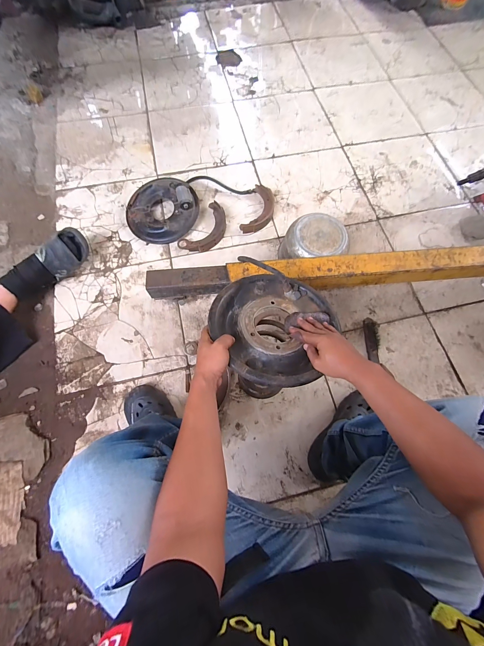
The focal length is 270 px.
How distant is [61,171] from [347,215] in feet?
3.81

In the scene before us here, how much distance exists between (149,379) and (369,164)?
1209 mm

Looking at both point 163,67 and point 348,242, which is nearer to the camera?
point 348,242

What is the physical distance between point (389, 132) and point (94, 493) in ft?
5.22

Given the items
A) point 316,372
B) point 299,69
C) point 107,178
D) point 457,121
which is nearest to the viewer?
point 316,372

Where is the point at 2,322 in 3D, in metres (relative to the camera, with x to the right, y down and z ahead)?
(-0.715, -0.003, 0.797)

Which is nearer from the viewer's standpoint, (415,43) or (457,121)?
(457,121)

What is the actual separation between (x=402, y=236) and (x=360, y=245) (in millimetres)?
159

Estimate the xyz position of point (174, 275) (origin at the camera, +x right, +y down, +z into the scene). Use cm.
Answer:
(-18.9, -13.3, 74.4)

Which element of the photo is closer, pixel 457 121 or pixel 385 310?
pixel 385 310

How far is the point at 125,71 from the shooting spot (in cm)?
129.9

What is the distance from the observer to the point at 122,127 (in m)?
1.18

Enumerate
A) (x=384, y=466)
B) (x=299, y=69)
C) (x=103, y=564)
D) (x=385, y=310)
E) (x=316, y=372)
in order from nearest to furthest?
(x=103, y=564)
(x=384, y=466)
(x=316, y=372)
(x=385, y=310)
(x=299, y=69)

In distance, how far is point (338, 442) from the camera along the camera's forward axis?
61.9cm

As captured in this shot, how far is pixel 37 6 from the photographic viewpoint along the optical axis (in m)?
1.41

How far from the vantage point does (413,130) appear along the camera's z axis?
118.5cm

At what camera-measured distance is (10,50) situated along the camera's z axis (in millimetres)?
1316

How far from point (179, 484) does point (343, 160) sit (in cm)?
130.1

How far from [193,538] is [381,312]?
2.783 ft

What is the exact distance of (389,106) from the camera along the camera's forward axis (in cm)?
123.3

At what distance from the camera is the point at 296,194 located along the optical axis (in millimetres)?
1054

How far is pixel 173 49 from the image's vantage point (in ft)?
4.52

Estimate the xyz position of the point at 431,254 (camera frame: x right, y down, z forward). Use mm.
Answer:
(552, -201, 778)
